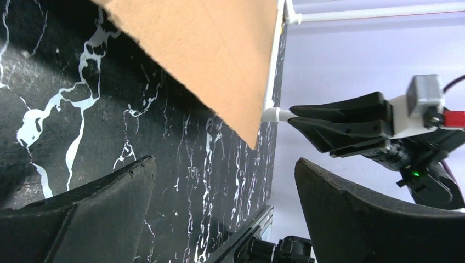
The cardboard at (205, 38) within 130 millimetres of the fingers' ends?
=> Yes
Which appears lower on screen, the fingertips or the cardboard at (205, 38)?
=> The fingertips
